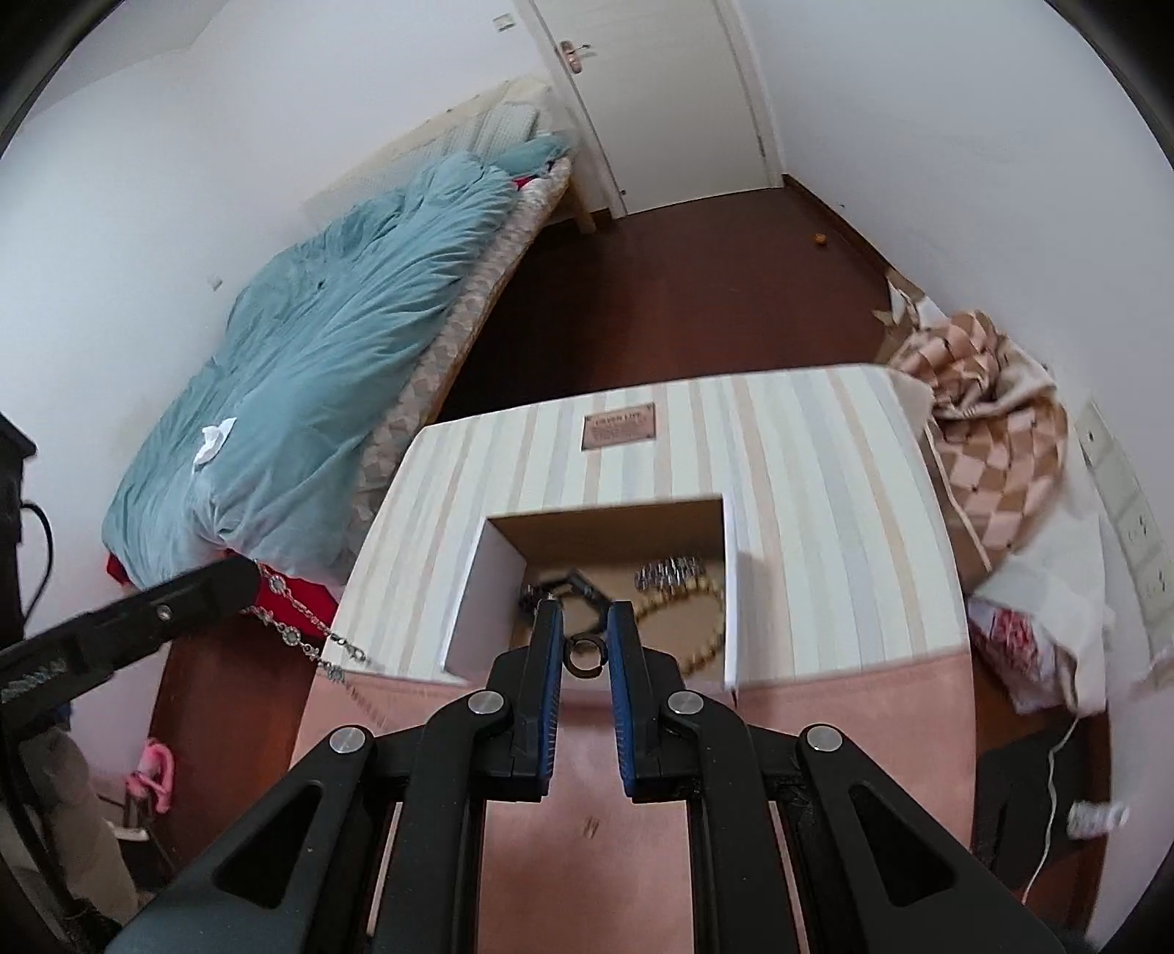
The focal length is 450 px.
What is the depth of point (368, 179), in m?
1.70
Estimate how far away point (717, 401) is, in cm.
41.6
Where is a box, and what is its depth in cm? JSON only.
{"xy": [605, 544], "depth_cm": 33.2}
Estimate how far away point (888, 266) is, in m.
1.03
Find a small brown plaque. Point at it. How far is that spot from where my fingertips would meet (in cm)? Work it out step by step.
Where the fingertips would meet: pixel (588, 623), depth: about 12.9 cm
Small brown plaque: pixel (625, 425), depth: about 43.9 cm
Forward = object depth - fingertip depth = 43.9 - 12.9 = 31.0 cm
Right of the fingertips: about 3.9 cm
Down from the fingertips: about -10.8 cm
Straight-line distance = sqrt(forward^2 + right^2 + down^2) = sqrt(31.0^2 + 3.9^2 + (-10.8)^2) = 33.1 cm
